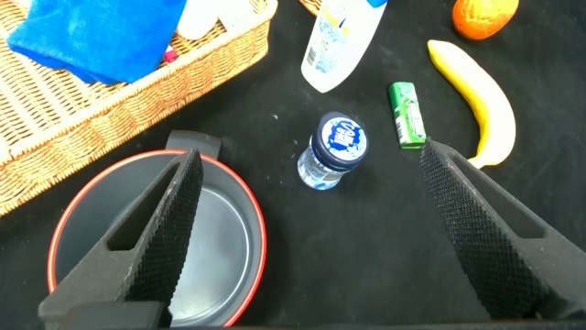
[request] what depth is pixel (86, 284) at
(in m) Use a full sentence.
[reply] From the lens, pixel (86, 284) is about 0.069 metres away.
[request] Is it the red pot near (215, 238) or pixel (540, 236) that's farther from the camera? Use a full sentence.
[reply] Measured from the camera, the farther of the red pot near (215, 238) and pixel (540, 236) is the red pot near (215, 238).
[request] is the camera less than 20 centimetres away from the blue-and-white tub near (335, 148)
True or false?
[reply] False
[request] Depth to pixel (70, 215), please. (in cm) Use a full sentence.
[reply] The camera is separated from pixel (70, 215) by 20.7 centimetres.
